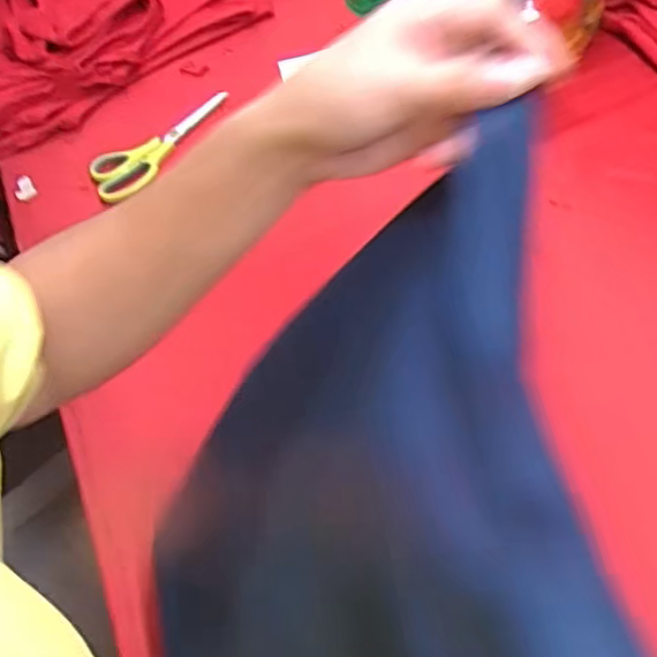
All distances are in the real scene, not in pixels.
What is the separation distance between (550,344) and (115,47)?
0.58m

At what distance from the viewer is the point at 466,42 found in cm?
30.6

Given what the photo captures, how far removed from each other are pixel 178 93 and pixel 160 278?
1.746 ft

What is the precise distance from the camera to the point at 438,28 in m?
0.30

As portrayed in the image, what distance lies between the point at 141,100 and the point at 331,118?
0.58 metres

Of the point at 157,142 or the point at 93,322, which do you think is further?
the point at 157,142

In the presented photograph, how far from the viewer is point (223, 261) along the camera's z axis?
14.65 inches

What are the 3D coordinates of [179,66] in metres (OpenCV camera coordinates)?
(-0.177, -0.310, 0.829)

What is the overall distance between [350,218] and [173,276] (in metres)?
0.30

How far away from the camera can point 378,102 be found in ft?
1.00

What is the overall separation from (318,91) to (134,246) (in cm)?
13.3

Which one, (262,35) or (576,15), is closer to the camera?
(576,15)

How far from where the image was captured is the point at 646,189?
634mm

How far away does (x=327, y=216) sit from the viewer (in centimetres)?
65.6

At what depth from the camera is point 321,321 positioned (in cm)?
38.4

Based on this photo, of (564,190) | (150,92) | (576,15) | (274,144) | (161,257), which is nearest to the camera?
(274,144)

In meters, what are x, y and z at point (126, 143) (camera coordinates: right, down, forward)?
(-0.226, -0.207, 0.783)

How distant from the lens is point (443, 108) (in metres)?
0.30

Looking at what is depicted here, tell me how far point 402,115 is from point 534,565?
0.19 m

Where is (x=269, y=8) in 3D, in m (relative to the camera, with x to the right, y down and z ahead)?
(-0.073, -0.393, 0.860)

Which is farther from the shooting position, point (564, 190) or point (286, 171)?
point (564, 190)

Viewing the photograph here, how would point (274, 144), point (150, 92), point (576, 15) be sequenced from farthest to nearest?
point (150, 92) → point (576, 15) → point (274, 144)

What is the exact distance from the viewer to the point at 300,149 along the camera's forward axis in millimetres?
325
